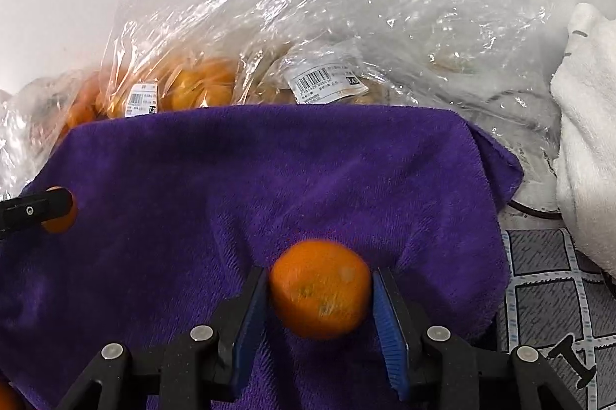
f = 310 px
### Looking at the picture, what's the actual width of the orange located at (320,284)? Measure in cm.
Approximately 4 cm

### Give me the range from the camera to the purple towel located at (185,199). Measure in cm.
Approximately 18 cm

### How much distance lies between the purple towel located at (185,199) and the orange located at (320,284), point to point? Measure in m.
Approximately 0.12 m

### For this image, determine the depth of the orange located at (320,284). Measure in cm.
Approximately 10 cm

